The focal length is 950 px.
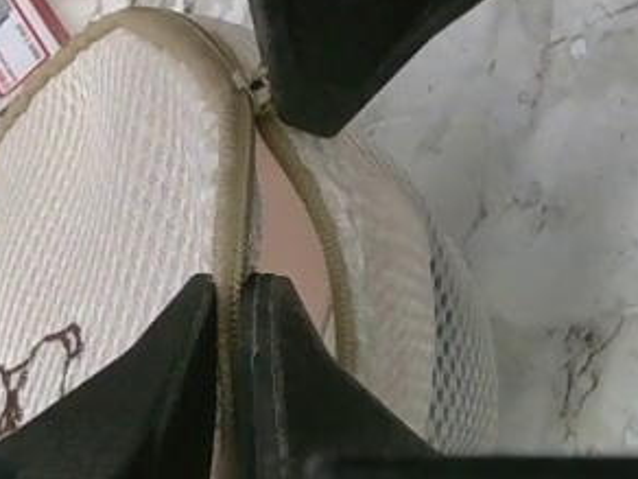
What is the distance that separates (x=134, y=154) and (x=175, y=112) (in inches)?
0.56

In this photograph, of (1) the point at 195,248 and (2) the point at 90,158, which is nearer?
(1) the point at 195,248

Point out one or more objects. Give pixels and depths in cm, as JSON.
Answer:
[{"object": "pale pink bra", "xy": [291, 230], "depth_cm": 16.3}]

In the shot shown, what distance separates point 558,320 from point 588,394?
0.075 ft

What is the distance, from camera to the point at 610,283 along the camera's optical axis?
0.924 feet

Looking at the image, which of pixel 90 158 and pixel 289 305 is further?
pixel 90 158

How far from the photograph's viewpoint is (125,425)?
0.283 feet

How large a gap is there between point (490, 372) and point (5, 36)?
225 mm

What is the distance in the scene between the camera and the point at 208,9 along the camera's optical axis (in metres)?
0.349

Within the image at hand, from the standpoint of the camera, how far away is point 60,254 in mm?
198

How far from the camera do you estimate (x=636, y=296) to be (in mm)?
278

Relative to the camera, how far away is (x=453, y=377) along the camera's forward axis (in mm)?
270

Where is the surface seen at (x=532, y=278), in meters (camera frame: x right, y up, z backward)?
(0.064, -0.011, -0.290)

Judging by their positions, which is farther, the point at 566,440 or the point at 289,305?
the point at 566,440

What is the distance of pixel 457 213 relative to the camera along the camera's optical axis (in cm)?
30.2

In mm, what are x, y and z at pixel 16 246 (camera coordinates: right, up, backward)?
(-68, -1, -210)

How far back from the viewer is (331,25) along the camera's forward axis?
149 mm

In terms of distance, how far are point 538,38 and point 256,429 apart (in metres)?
0.242
